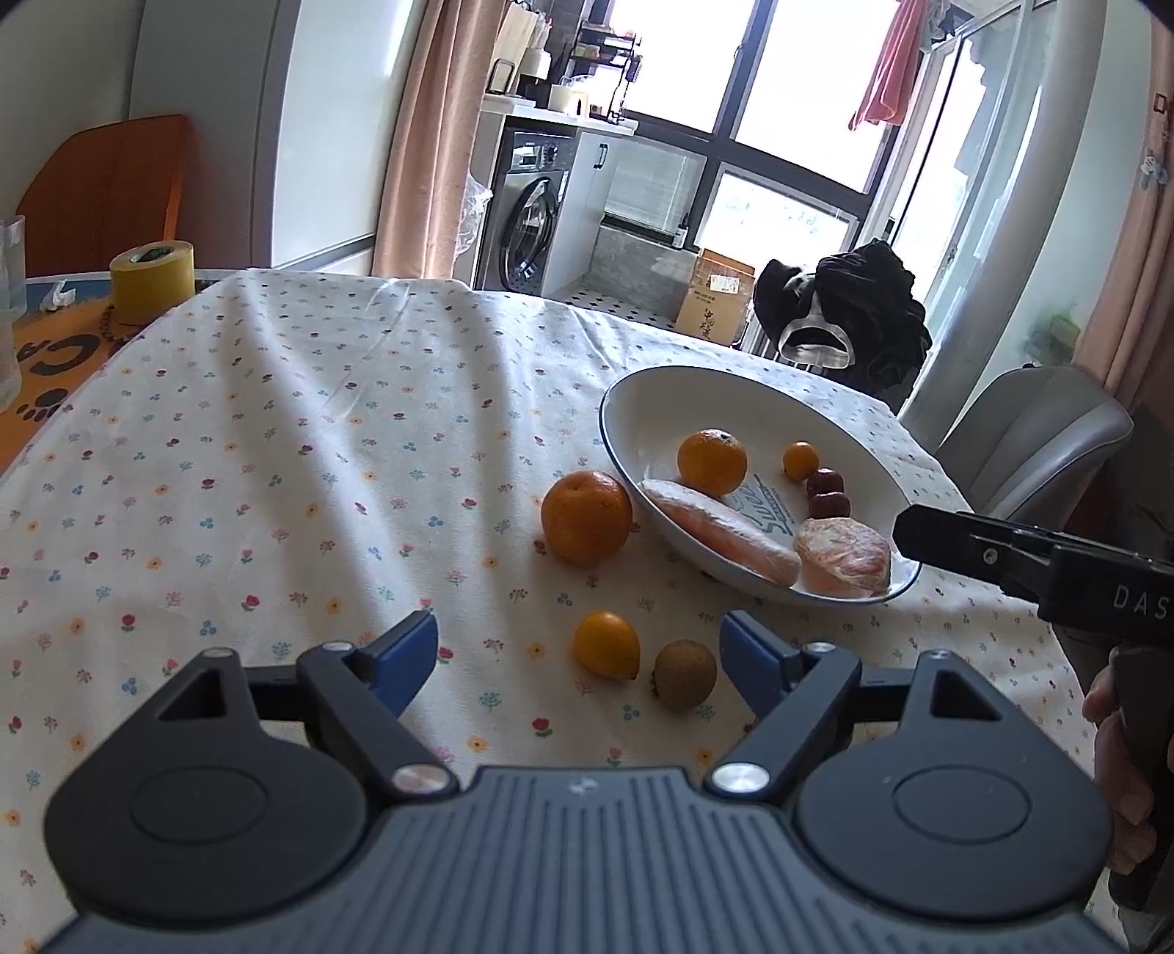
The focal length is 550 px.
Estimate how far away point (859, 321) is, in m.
1.072
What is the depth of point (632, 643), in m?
0.205
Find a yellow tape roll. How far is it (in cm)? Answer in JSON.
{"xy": [152, 279], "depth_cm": 31.0}
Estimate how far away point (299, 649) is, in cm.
18.0
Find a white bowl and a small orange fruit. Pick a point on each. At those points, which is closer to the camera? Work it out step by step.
White bowl: pixel (650, 409), depth ≈ 33.3 cm
Small orange fruit: pixel (585, 508), depth ≈ 23.6 cm
Comparison: 23.6 < 33.3
Closer to the camera: small orange fruit
